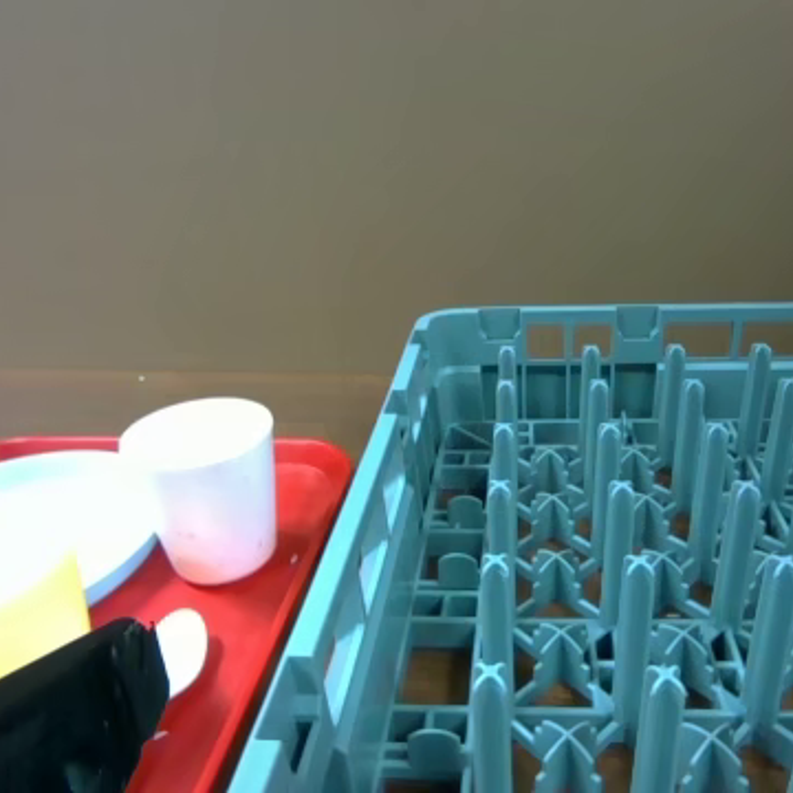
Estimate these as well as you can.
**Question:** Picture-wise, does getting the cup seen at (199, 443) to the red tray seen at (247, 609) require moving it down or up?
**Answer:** Down

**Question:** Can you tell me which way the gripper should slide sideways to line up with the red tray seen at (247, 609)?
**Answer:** Left

